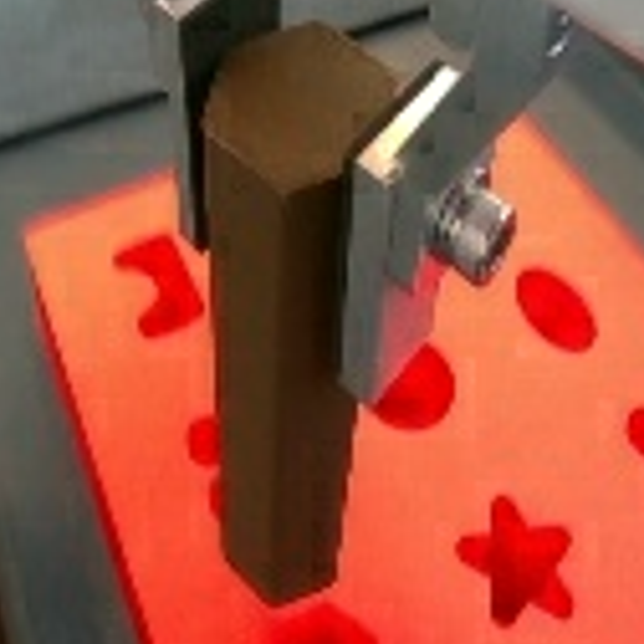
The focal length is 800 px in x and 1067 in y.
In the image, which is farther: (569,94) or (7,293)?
(569,94)

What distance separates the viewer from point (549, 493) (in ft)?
0.895

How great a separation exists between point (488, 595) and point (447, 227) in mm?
155

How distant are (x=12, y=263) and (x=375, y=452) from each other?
0.213 m

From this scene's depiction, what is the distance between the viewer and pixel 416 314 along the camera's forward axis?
13.9cm

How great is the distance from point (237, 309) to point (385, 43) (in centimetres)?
40.0

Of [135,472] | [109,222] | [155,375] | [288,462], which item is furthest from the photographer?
[109,222]

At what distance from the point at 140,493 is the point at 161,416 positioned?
1.01 inches

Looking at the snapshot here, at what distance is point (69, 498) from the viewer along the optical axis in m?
0.316

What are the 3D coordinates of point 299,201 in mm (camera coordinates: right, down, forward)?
(-4, -13, 123)

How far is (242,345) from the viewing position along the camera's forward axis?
0.481 feet

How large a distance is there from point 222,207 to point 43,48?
14.06 inches

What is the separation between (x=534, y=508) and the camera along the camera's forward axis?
269 millimetres

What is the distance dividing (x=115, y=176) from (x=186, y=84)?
12.19 inches

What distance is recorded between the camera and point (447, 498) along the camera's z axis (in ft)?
0.882

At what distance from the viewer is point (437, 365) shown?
30.9 centimetres

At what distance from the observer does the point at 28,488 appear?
317 millimetres

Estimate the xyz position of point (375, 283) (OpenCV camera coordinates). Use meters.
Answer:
(0.008, -0.004, 0.127)

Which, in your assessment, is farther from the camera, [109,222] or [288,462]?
[109,222]

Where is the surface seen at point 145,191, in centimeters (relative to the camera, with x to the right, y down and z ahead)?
(-7.7, -4.2, 34.7)

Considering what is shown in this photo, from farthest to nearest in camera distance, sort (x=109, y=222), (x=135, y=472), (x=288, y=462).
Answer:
(x=109, y=222) > (x=135, y=472) > (x=288, y=462)

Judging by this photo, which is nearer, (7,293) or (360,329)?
(360,329)

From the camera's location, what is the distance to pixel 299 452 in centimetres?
16.2
